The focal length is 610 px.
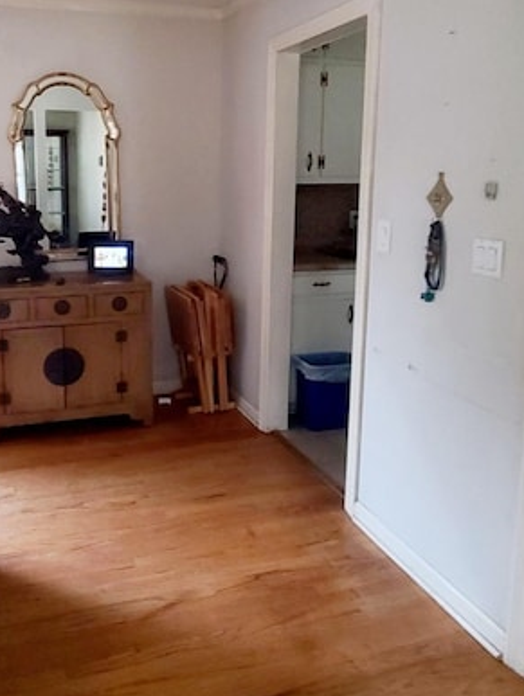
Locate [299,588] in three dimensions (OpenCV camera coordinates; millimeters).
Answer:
(104, 802, 2284)

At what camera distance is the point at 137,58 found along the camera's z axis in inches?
132

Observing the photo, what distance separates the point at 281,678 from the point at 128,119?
2.88 m

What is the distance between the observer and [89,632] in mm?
1992

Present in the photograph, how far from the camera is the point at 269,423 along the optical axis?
3.47 metres

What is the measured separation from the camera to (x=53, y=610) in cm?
206

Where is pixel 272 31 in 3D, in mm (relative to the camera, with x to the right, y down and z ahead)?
(47, -1599, 2912)

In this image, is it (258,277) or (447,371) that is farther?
(258,277)

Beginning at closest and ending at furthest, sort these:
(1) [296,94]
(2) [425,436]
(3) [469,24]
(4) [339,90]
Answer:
(3) [469,24], (2) [425,436], (1) [296,94], (4) [339,90]

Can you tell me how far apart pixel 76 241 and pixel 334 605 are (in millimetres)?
2372

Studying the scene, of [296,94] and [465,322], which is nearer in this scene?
[465,322]

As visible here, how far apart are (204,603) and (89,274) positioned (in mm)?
1966

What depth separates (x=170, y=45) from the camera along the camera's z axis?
135 inches

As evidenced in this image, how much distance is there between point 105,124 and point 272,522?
92.5 inches

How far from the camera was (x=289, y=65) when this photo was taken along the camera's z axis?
2.91 m

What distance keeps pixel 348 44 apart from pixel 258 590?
9.82ft

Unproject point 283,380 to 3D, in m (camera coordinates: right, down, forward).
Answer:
(0.09, 0.15, 3.43)

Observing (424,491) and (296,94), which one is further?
(296,94)

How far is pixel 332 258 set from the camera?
3886 millimetres

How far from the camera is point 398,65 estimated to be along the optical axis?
2.10 metres

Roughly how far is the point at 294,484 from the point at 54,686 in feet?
4.60

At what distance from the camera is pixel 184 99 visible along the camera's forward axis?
11.6ft

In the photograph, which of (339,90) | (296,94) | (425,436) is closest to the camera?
(425,436)
